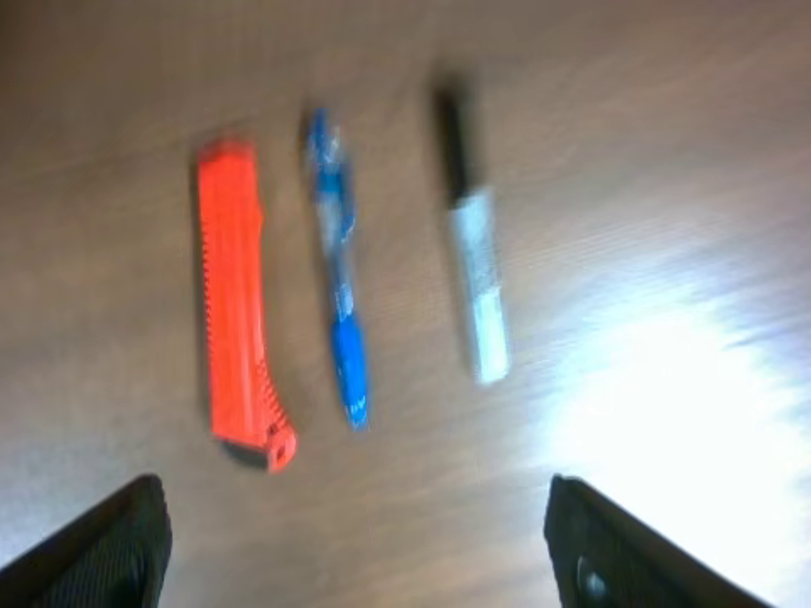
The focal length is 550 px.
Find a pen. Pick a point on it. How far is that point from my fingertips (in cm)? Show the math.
Where the fingertips would meet: at (360, 503), depth: about 9.5 cm
Pen: at (335, 201), depth: about 23.8 cm
Forward = object depth - fingertip depth = 23.8 - 9.5 = 14.3 cm
Right of the fingertips: about -1.1 cm
Down from the fingertips: about -7.8 cm
Distance = sqrt(forward^2 + right^2 + down^2) = sqrt(14.3^2 + (-1.1)^2 + (-7.8)^2) = 16.3 cm
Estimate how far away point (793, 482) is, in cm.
28.2
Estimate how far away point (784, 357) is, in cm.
26.5
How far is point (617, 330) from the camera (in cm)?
26.0
